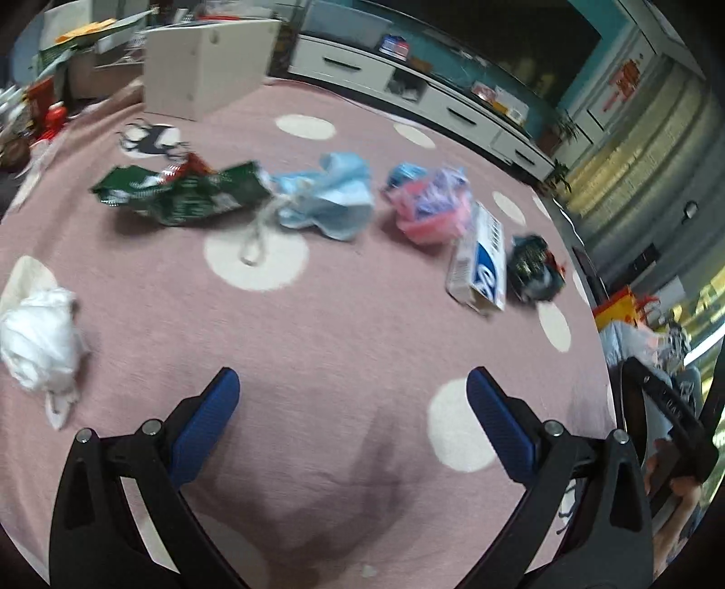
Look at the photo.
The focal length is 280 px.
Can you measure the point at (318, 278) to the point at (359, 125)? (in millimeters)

About 273 millimeters, straight-line.

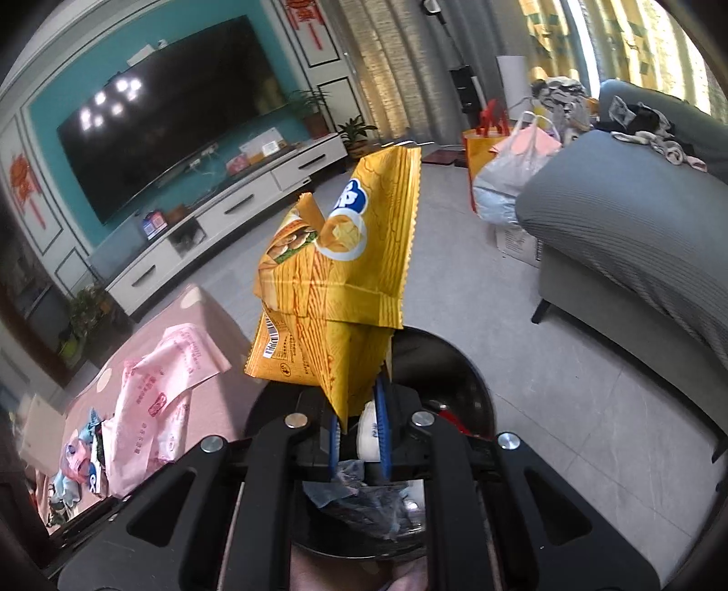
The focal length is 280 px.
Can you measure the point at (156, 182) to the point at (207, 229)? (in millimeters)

About 590 millimeters, straight-line.

